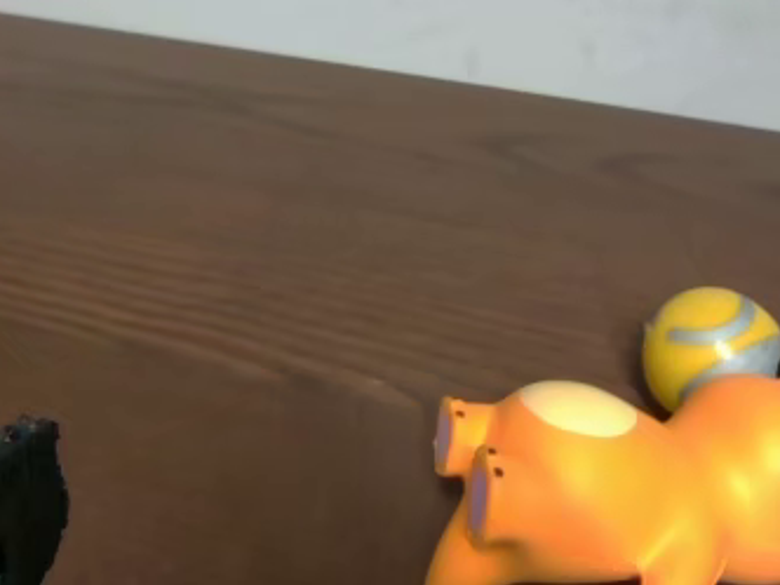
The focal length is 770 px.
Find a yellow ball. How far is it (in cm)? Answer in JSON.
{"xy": [710, 332], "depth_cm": 30.2}
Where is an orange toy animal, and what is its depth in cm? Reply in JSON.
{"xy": [612, 496], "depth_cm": 22.0}
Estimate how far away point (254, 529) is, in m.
0.270
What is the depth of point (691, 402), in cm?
27.1
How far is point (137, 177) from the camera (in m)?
0.457
